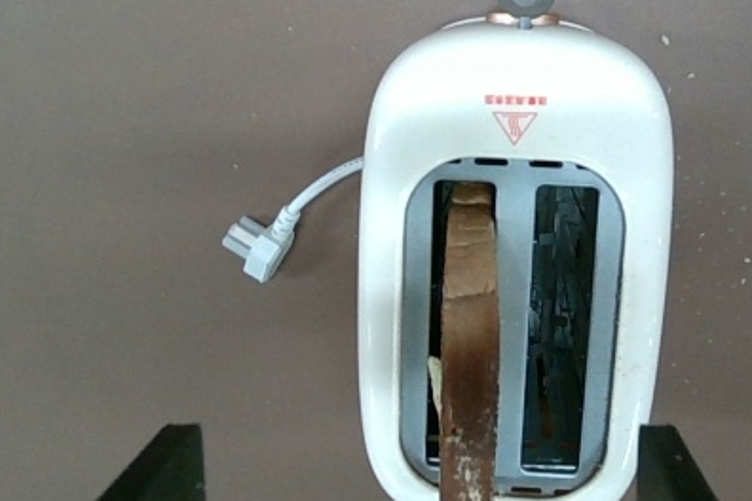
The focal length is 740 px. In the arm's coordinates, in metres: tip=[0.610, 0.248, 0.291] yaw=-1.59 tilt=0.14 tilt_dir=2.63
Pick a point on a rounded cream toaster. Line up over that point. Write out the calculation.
Rounded cream toaster: at (521, 126)
Where the gripper would land: (455, 294)
Error right in the picture ≈ 0.022 m
Error up in the picture ≈ 0.048 m
Picture right, in the arm's axes = (cos(yaw), sin(yaw)) = (cos(-1.59), sin(-1.59)) = (-0.019, -1.000)
Picture up, in the arm's axes = (-sin(yaw), cos(yaw)) = (1.000, -0.019)
Move = error right × picture right + error up × picture up = 0.022 × (-0.019, -1.000) + 0.048 × (1.000, -0.019) = (0.048, -0.023) m
Target = tip + move = (0.610, 0.248) + (0.048, -0.023) = (0.658, 0.225) m
Length of the move = √(0.048² + (-0.023)²) = 0.053 m
Lined up before the move (within 0.02 m)? 0.053 ≥ 0.02, so no
